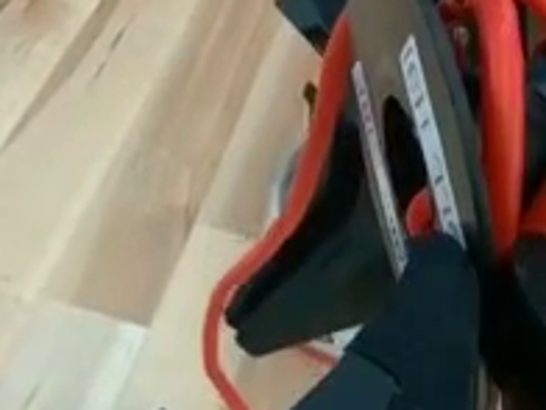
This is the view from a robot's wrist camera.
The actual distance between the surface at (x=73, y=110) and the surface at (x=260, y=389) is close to 15.5cm.
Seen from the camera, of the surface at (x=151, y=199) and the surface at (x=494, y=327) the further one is the surface at (x=151, y=199).
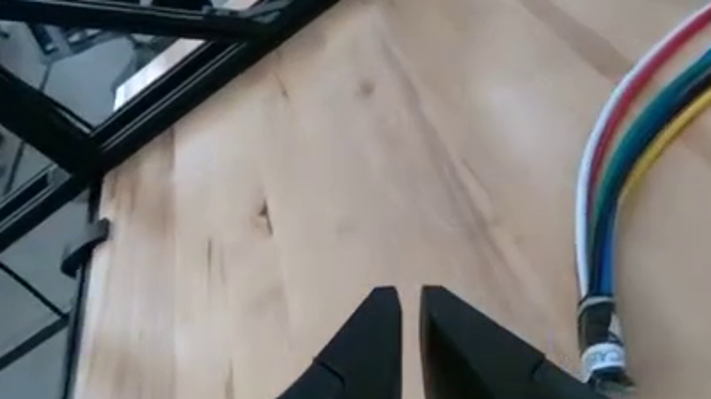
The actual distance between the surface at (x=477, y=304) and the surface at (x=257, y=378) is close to 13.2cm.
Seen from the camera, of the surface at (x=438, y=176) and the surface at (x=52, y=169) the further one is the surface at (x=52, y=169).
